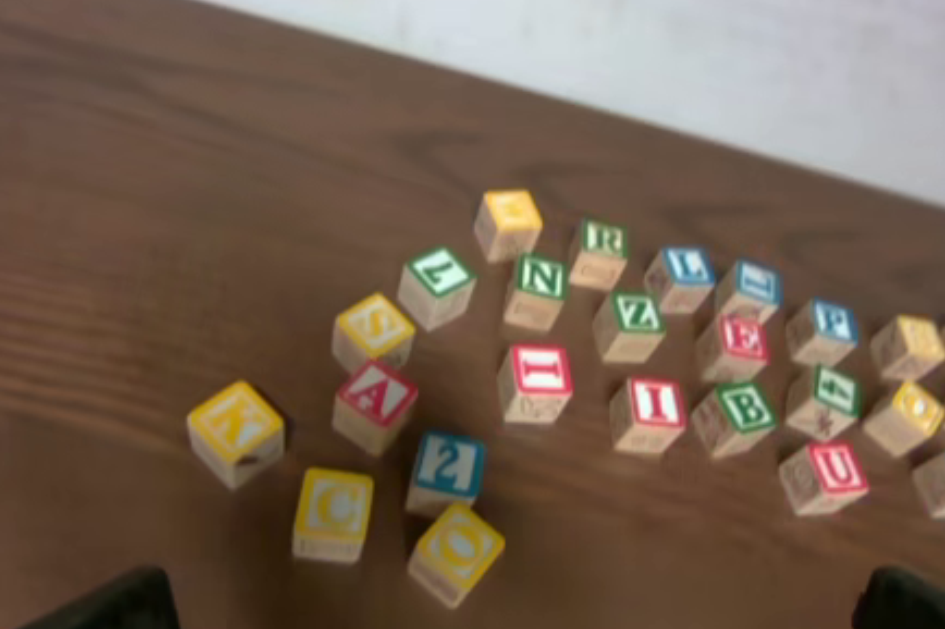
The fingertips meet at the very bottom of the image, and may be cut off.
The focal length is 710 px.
left/right distance from the fingertips to the block at (458, 549) -> Laterally, the block at (458, 549) lies away from the gripper tips by 2.2 cm to the left.
Work out how far the gripper fingertips are from the small pale wooden cube at (508, 227). -> Measured at the fingertips, my distance to the small pale wooden cube at (508, 227) is 34.6 cm.
How much approach distance remains between the fingertips and the block at (458, 549)? -> The along-axis distance from the fingertips to the block at (458, 549) works out to 16.8 cm.
